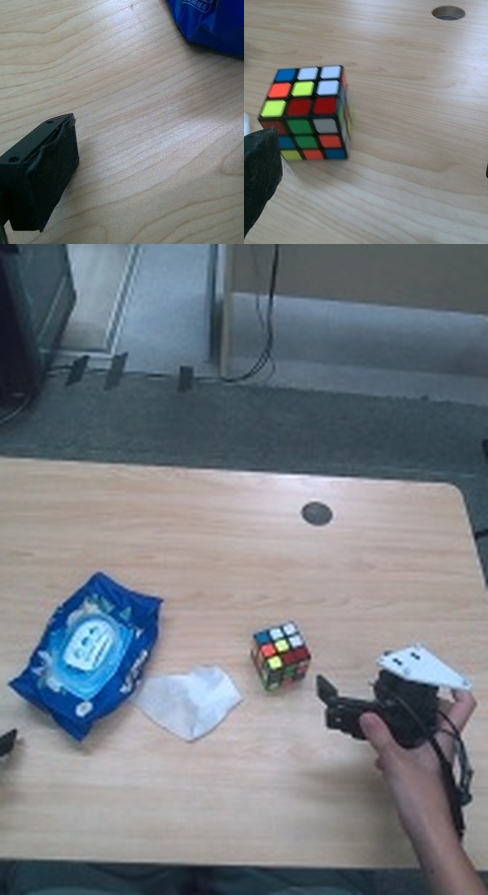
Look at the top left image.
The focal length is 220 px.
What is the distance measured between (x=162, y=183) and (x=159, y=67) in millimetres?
64

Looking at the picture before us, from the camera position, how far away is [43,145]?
0.07 m

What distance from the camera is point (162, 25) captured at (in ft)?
0.45

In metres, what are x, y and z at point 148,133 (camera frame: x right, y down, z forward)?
(0.013, 0.006, 0.106)

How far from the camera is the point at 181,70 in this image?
0.12 metres

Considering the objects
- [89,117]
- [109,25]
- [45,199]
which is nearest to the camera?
[45,199]

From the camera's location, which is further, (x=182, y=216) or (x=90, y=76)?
(x=90, y=76)

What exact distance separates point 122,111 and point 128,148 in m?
0.02

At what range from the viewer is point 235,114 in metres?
0.10

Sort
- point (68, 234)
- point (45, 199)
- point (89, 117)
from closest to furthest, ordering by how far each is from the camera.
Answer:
point (45, 199)
point (68, 234)
point (89, 117)

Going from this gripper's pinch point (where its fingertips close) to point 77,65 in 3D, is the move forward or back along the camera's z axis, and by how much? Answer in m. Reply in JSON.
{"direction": "forward", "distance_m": 0.020}

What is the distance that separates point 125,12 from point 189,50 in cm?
5.1

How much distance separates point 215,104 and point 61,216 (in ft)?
0.29

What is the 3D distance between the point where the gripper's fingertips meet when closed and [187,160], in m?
0.02

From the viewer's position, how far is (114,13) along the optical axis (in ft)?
0.47

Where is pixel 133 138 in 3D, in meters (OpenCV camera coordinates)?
(0.006, 0.008, 0.106)

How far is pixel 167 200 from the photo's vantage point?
9.2 centimetres

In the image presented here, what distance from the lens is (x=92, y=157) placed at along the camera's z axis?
0.10 m

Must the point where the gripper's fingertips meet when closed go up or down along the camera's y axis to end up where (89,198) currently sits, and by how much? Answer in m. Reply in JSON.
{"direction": "down", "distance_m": 0.031}

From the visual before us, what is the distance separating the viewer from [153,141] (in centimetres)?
10.4

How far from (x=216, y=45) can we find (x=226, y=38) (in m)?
0.01

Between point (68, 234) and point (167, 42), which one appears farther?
point (167, 42)

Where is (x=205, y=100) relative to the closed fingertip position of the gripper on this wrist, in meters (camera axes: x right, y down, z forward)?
(0.020, -0.013, 0.001)

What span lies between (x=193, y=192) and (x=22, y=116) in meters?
0.09

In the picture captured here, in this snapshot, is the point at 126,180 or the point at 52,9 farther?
the point at 52,9

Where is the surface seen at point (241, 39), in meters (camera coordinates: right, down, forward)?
(0.056, -0.039, 0.098)

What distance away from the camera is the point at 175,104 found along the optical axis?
111 mm
